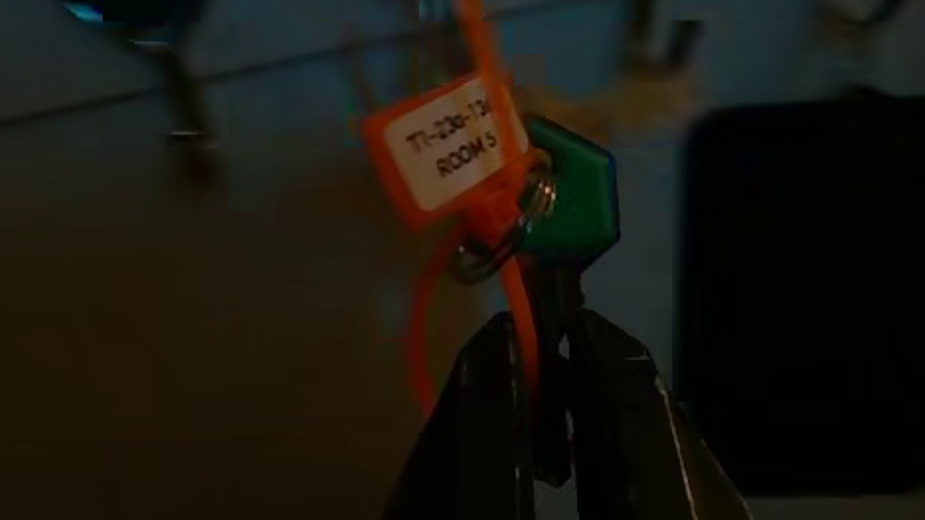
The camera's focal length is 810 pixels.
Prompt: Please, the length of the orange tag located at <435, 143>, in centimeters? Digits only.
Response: 1.9

